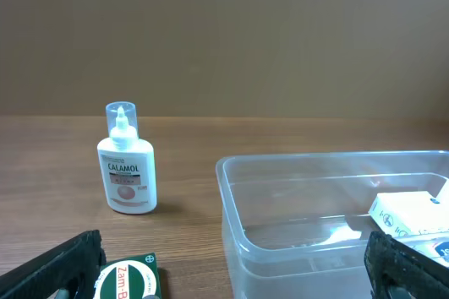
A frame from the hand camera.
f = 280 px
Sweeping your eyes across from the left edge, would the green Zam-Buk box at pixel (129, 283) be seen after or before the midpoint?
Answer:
Before.
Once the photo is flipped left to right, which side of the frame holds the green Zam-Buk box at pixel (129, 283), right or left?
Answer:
Right.
